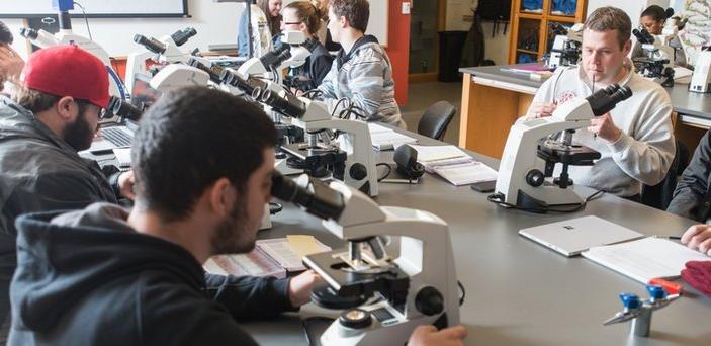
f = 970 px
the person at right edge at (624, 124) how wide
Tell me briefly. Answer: Close to 1.6 feet.
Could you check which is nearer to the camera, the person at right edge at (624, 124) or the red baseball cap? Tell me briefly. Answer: The red baseball cap, it seems.
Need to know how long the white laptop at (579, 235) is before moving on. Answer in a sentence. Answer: It's about 1.1 feet long.
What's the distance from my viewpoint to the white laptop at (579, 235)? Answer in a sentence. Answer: It's about 8.7 feet away.
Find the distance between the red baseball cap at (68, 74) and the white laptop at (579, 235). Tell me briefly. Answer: About 4.7 feet apart.
